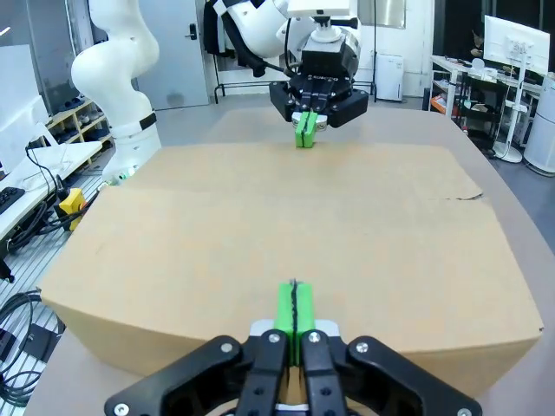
(1) Ranking the spot at (309, 172) and the spot at (395, 30) by distance from the camera, which comes out farther?
Solution: the spot at (395, 30)
(2) Ranking the spot at (251, 216) and the spot at (471, 144) by distance from the camera, which comes out farther?
Solution: the spot at (471, 144)
(3) Ranking the spot at (80, 22) and the spot at (367, 54) by distance from the camera, which comes out farther?
Solution: the spot at (367, 54)
(4) how far the spot at (80, 22) from the spot at (395, 30)
Roughly is fine.
Solution: 3.75 m
(5) Depth reading at the spot at (338, 339)? Roughly is fine.
Solution: 0.11 m
(6) I need the actual distance from the spot at (338, 339) to the spot at (471, 144), not the on-screen one. Roughly is fine.
Solution: 0.64 m
(7) Please estimate how far the spot at (367, 54) lies from the spot at (309, 172). Roughly is fine.
Solution: 3.84 m
